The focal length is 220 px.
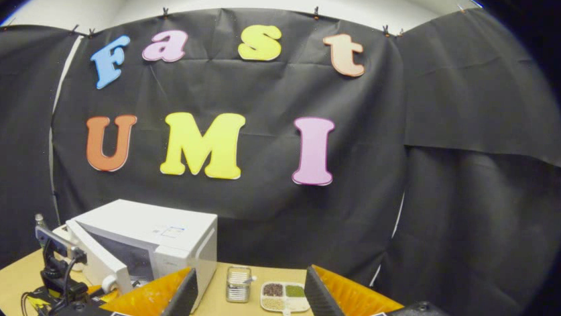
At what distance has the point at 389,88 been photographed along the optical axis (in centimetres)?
88.2

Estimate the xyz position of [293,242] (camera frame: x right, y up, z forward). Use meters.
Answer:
(0.068, -0.411, 0.867)

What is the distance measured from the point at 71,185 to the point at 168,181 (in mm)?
646

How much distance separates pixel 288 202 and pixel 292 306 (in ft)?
1.526

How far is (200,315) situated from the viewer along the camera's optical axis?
42.3 cm

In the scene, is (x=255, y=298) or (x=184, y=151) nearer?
(x=255, y=298)

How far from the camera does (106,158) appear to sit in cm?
79.3

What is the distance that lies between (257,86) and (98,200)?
3.339 feet

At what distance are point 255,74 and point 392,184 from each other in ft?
2.643

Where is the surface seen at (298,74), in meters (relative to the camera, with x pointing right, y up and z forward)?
(0.092, 0.419, 0.886)

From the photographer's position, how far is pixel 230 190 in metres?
0.869

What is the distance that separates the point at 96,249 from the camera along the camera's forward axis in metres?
0.304

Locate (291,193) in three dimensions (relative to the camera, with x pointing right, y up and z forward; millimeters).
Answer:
(48, -162, 864)

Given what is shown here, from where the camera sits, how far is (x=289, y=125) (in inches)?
34.93

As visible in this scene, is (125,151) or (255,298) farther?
(125,151)

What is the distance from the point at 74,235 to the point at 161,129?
0.638 metres

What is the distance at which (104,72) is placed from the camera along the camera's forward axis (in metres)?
0.758

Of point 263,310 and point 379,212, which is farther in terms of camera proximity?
point 379,212

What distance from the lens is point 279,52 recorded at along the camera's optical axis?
882mm

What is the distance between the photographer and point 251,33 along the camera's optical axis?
0.865 metres

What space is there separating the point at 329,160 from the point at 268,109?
0.343 m
